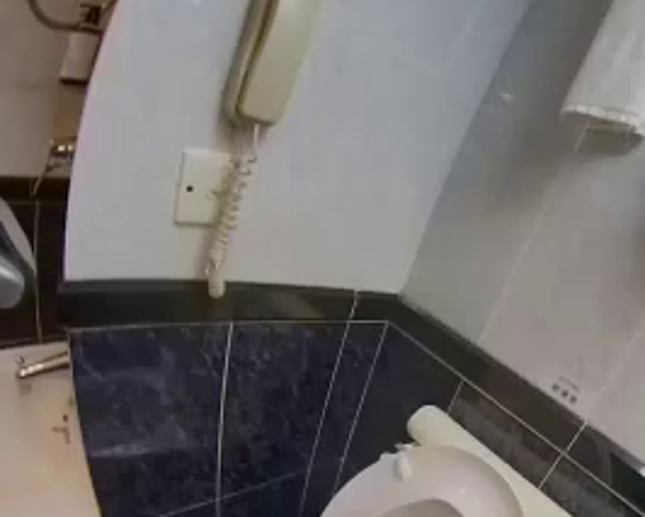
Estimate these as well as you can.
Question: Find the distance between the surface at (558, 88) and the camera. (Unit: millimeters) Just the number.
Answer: 557

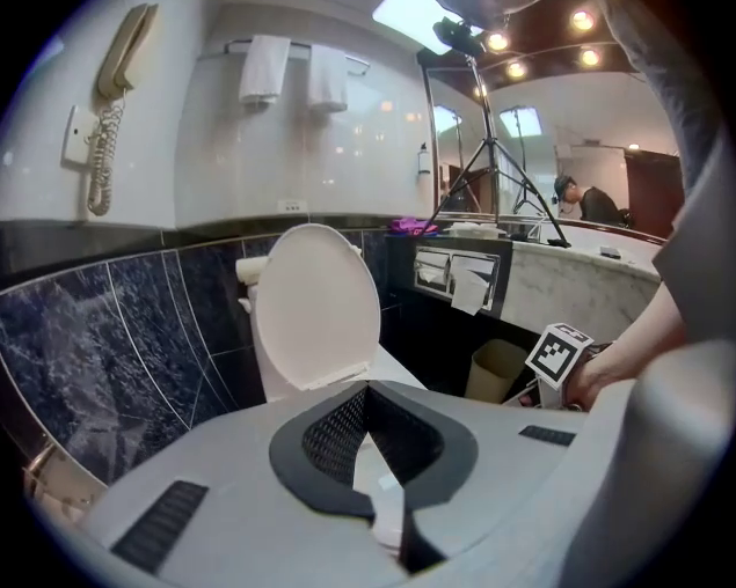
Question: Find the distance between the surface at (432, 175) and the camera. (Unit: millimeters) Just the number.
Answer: 849

